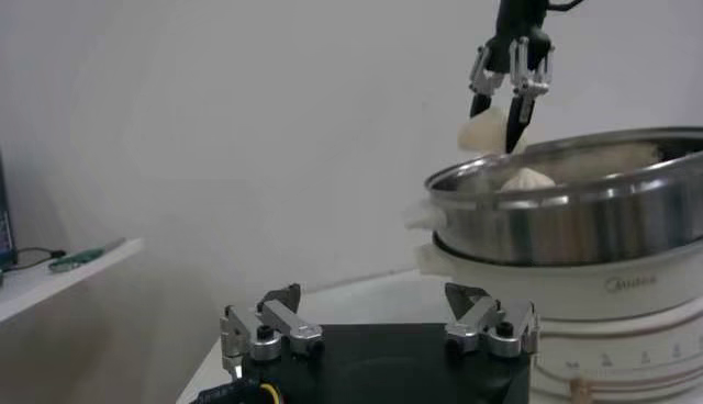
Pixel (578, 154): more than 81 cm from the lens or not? No
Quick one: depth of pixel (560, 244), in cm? Maybe 30.5 cm.
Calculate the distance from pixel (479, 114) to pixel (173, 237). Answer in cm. roughly 63.9 cm
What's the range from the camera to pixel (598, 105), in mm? I'd estimate 701 mm.
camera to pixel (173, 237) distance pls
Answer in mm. 748 mm or so.
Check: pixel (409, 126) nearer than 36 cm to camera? No
